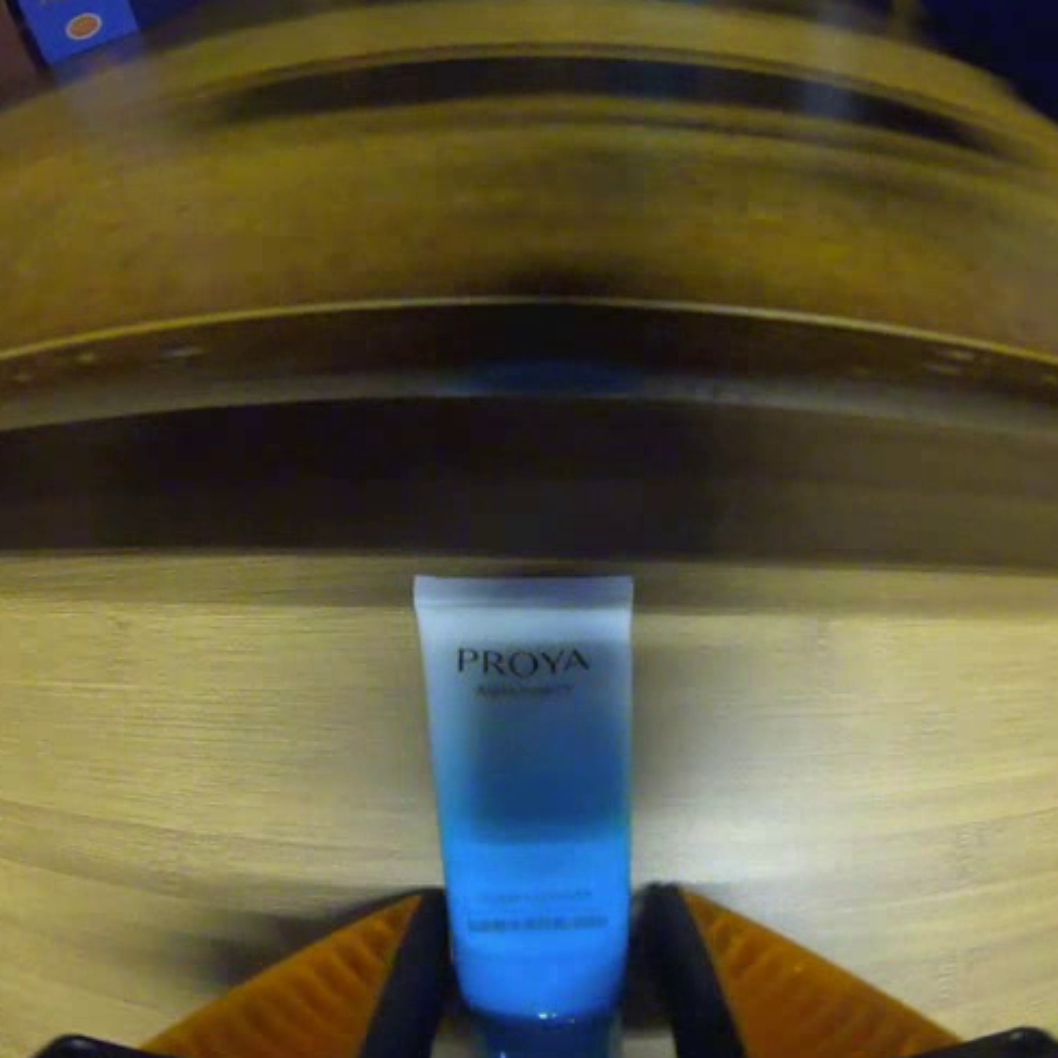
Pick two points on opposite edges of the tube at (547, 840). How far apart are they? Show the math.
Real span ≈ 3.3 cm
Edge pixels: (441, 840), (631, 840)
Span in the image = 631 − 441 = 190 px
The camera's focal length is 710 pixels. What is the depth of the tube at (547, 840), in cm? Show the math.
Depth = focal length × real span / span in the image = 710 × 3.3 / 190 = 12.3 cm
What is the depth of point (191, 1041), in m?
0.074
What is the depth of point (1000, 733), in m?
0.138
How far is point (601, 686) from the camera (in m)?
0.116
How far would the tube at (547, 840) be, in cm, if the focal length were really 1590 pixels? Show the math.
Depth = focal length × real span / span in the image = 1590 × 3.3 / 190 = 27.6 cm
